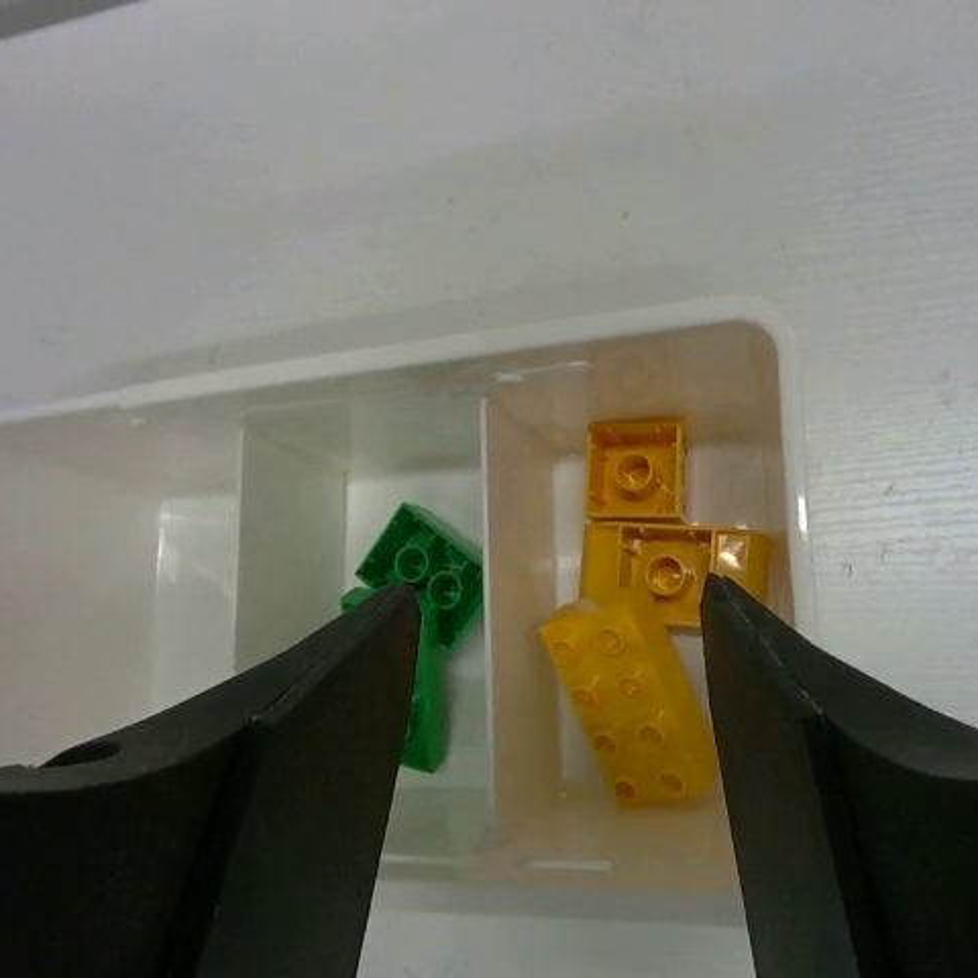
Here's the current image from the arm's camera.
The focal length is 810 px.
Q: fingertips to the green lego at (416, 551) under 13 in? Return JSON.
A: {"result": true}
